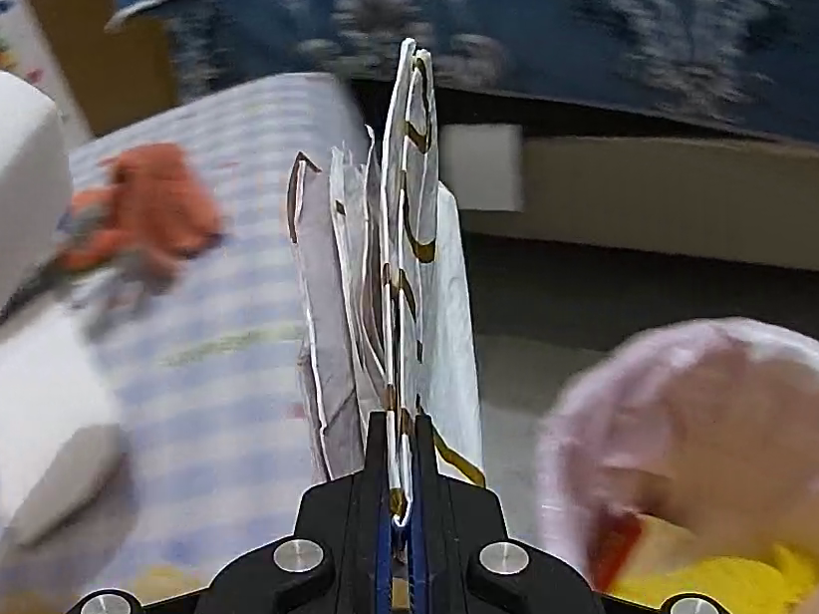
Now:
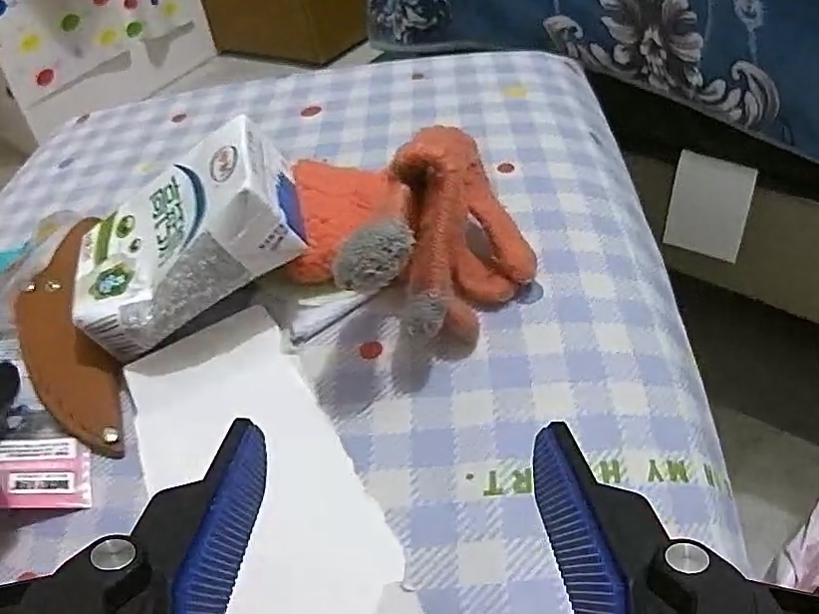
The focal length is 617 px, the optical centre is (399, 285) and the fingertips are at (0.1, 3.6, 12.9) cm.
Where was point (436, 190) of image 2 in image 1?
[129, 182]
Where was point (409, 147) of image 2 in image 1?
[119, 162]
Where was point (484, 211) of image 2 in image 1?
[182, 193]
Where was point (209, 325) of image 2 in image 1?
[22, 311]
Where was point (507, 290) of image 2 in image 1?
[202, 242]
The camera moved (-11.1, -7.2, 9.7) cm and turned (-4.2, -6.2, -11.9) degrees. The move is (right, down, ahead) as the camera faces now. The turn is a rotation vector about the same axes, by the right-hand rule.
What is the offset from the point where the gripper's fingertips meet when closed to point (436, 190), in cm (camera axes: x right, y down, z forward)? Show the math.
Match in image 1: (129, 182)
Lens distortion: too large to triangulate
Estimated depth ≈ 22.7 cm
Right of the camera = (x - centre x) × depth / focal length = (436 - 399) × 22.7 / 617 = 1.4 cm
Down from the camera = (y - centre y) × depth / focal length = (190 - 285) × 22.7 / 617 = -3.5 cm
Offset = (right, down, depth) - fingertips = (1.4, -3.5, 22.7) - (0.1, 3.6, 12.9) = (1.3, -7.1, 9.8) cm
Between the fingers? no
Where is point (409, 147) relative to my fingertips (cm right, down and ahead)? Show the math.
Match in image 1: (119, 162)
Lens distortion: too large to triangulate
Estimated depth ≈ 23.5 cm
Right of the camera = (x - centre x) × depth / focal length = (409 - 399) × 23.5 / 617 = 0.4 cm
Down from the camera = (y - centre y) × depth / focal length = (147 - 285) × 23.5 / 617 = -5.3 cm
Offset = (right, down, depth) - fingertips = (0.4, -5.3, 23.5) - (0.1, 3.6, 12.9) = (0.3, -8.9, 10.6) cm
Between the fingers? no
